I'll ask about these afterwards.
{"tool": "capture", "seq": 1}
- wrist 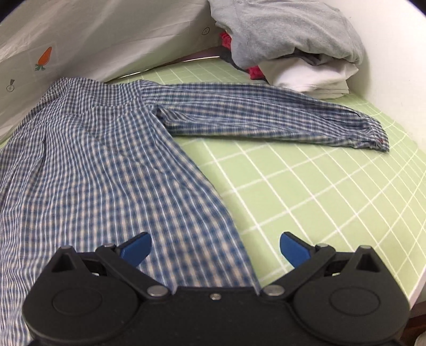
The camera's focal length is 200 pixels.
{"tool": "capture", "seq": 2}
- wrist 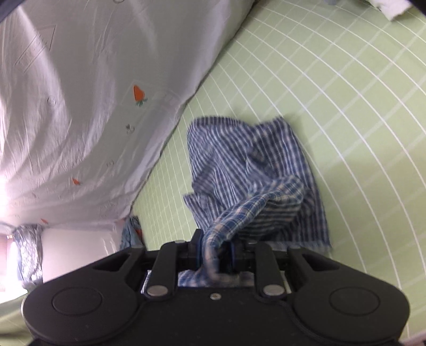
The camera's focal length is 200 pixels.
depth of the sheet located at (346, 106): 8.1 in
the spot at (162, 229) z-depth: 24.6 in
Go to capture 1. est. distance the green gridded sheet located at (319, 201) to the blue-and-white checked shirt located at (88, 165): 10.9 in
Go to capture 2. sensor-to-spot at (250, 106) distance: 13.6 in
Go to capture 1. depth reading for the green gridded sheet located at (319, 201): 7.7 in
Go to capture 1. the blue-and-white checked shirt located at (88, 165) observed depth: 8.3 in
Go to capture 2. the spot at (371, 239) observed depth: 6.9 in
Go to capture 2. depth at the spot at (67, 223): 35.7 in
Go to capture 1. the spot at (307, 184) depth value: 8.3 in
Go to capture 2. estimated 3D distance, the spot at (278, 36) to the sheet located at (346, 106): 8.0 in
